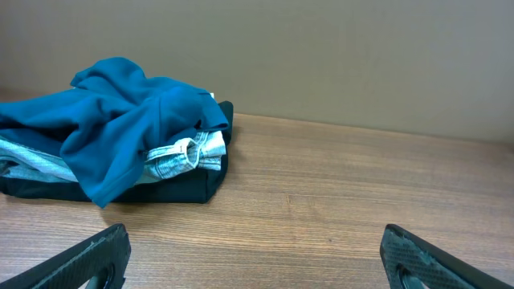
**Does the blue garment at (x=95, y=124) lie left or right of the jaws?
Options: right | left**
left

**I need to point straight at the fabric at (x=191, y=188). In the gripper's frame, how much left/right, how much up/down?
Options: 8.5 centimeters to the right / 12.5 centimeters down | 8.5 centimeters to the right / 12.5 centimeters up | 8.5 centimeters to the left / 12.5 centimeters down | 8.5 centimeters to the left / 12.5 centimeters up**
8.5 centimeters to the left / 12.5 centimeters down

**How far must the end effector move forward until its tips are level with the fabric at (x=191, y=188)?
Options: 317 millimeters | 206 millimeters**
206 millimeters

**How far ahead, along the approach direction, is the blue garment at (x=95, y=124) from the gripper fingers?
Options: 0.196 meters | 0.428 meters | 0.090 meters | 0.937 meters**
0.196 meters

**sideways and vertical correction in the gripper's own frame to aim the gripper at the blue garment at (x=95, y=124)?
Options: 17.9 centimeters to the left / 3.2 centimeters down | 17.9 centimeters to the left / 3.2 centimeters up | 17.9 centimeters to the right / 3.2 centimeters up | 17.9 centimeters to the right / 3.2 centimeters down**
17.9 centimeters to the left / 3.2 centimeters down

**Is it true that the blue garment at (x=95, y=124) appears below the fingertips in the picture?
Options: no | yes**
no

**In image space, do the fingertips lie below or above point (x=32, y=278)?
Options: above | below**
above

